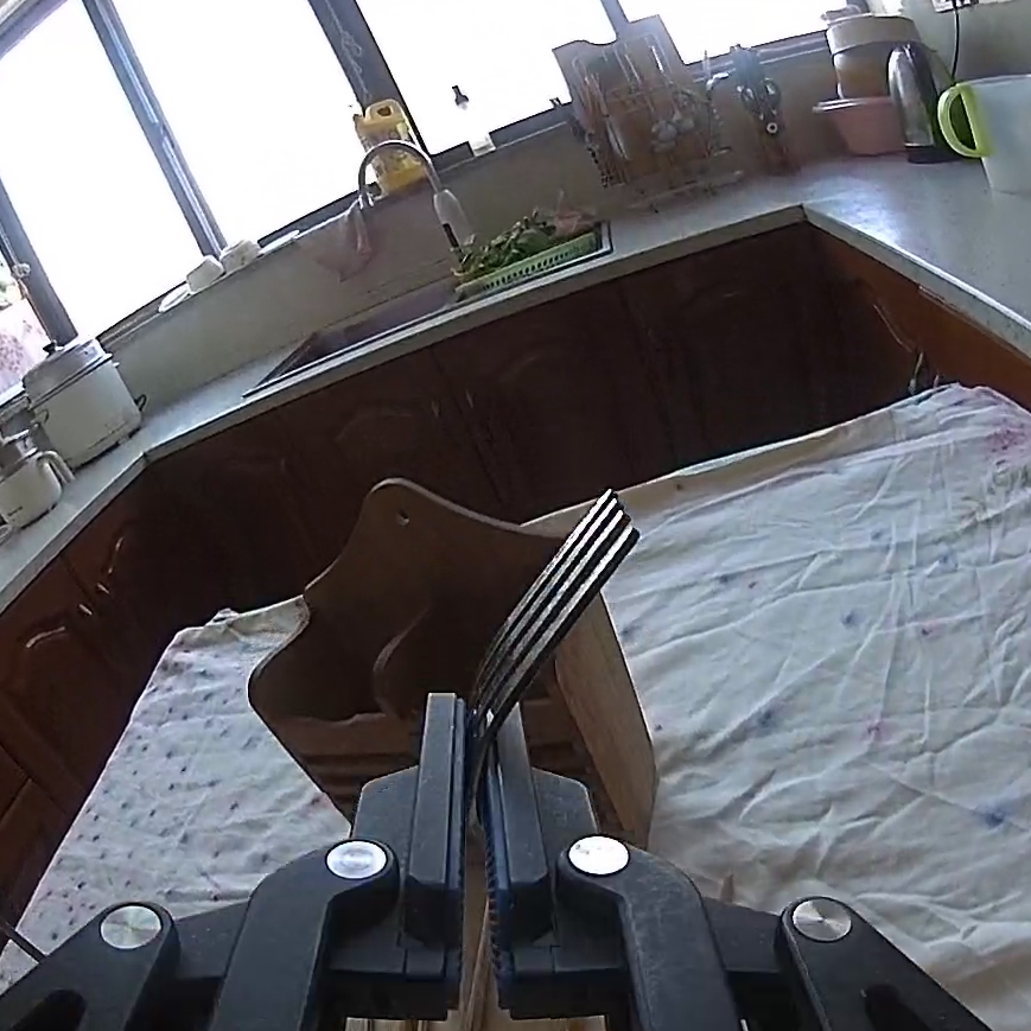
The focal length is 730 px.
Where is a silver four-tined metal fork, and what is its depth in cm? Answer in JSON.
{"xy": [561, 596], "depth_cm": 11.3}
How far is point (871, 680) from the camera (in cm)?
32.6
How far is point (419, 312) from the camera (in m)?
1.595
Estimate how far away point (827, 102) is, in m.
1.217
